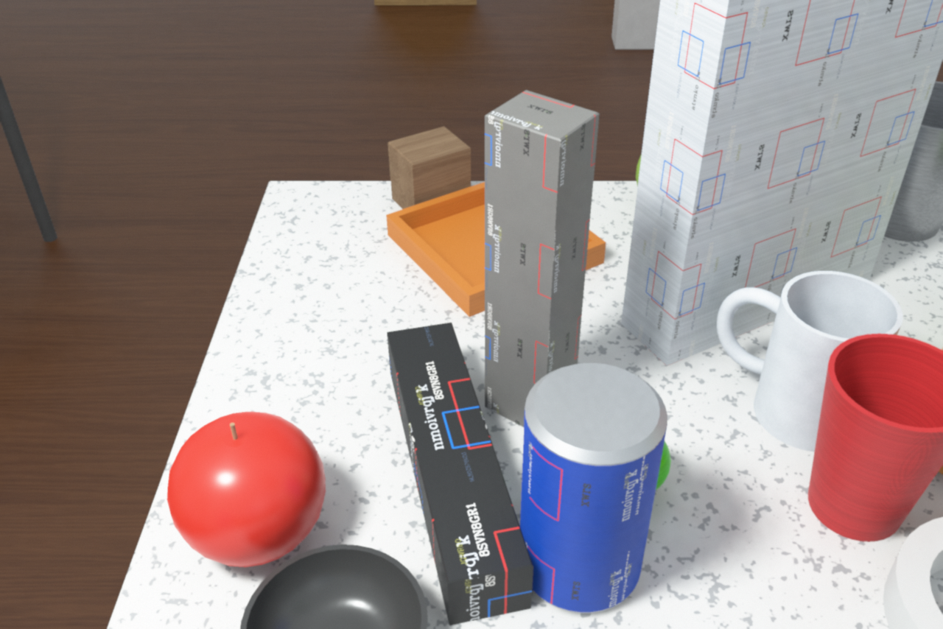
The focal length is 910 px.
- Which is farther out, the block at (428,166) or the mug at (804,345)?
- The block, it's more distant.
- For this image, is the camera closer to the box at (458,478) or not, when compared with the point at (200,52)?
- Yes
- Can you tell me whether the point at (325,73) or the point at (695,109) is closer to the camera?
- The point at (695,109) is nearer.
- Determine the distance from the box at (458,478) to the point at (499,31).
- Roughly 252.8 cm.
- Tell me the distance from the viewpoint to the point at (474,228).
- About 75.2 cm from the camera.
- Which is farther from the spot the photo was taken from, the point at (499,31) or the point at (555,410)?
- It would be the point at (499,31).
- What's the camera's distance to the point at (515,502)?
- It's about 53.3 cm away.
